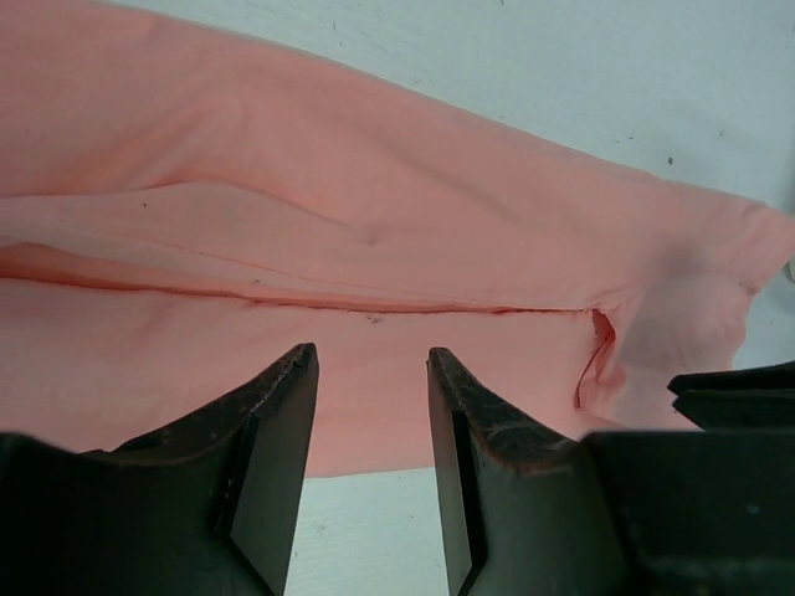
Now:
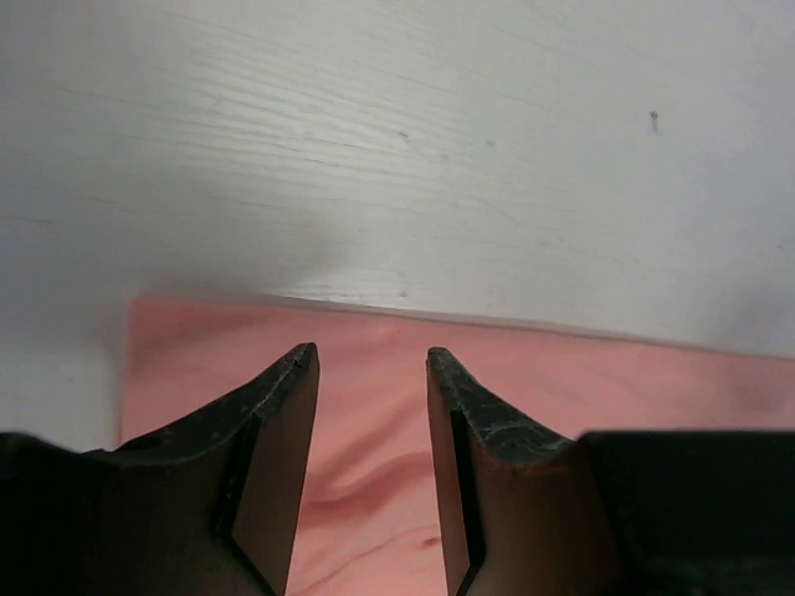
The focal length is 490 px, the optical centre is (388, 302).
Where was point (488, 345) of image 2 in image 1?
[370, 167]
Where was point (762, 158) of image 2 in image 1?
[595, 51]
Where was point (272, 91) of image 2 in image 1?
out of view
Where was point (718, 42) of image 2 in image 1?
out of view
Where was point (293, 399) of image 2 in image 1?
on the gripper
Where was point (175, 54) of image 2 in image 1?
out of view
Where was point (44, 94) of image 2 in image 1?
out of view
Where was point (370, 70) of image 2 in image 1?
out of view
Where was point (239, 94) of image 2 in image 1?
out of view
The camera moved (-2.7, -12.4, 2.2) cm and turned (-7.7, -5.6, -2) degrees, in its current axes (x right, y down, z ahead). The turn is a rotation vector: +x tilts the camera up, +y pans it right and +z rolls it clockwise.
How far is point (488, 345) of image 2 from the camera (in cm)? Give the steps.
Match in image 1: (370, 167)
Lens distortion: small
With the camera's turn undone = (370, 167) rotated by (7.7, 5.6, 2) degrees = (424, 93)
Disparity in y = 93 - 345 = -252 px
Pixels from centre = 93 - 302 = -209 px
Depth = (focal length × move down - pixels from centre × move ahead) / disparity = (490 × (-12.4) - (-209) × 2.2) / (-252) = (-6076 - (-459.8)) / (-252) = -5616.2 / (-252) = 22.3 cm
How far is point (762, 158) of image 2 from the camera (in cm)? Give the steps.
Match in image 1: (595, 51)
Lens distortion: small
With the camera's turn undone = (595, 51) rotated by (7.7, 5.6, 2) degrees = (687, -46)
Disparity in y = -46 - 158 = -204 px
Pixels from centre = -46 - 302 = -348 px
Depth = (focal length × move down - pixels from centre × move ahead) / disparity = (490 × (-12.4) - (-348) × 2.2) / (-204) = (-6076 - (-765.6)) / (-204) = -5310.4 / (-204) = 26.0 cm
